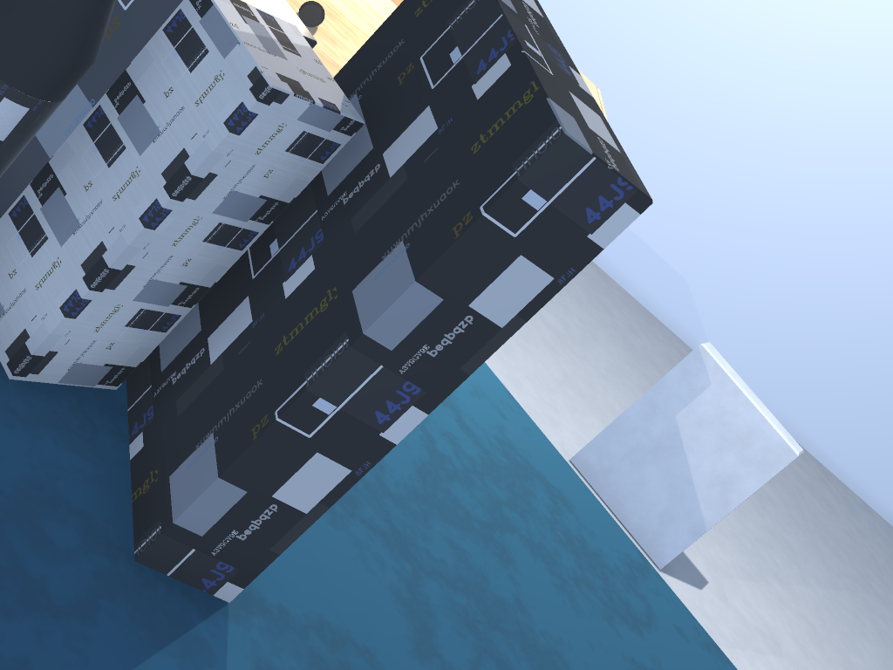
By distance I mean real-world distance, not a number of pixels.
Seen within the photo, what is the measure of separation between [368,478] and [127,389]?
18.1 cm

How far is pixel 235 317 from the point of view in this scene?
693 millimetres

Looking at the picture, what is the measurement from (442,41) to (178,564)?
0.884 feet

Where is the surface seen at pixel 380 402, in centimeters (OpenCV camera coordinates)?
(-2.8, 2.9, 62.5)

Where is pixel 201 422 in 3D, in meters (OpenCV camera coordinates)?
(-0.114, 0.041, 0.669)

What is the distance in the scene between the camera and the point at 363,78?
71.3 centimetres

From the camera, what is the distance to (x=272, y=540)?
66.3 centimetres

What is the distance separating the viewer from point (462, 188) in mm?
595

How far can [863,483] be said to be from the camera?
4430 millimetres

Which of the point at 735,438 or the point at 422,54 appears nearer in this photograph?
the point at 422,54

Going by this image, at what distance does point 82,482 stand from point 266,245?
0.468 feet

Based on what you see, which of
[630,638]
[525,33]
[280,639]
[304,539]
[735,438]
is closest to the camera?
[525,33]

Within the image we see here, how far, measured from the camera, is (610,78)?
3875 millimetres

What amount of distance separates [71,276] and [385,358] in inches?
6.34

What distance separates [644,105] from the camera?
390.7 cm

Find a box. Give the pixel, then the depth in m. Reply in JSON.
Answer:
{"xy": [374, 285], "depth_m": 0.611}

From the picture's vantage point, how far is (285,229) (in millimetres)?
697

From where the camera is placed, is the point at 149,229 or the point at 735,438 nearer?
the point at 149,229
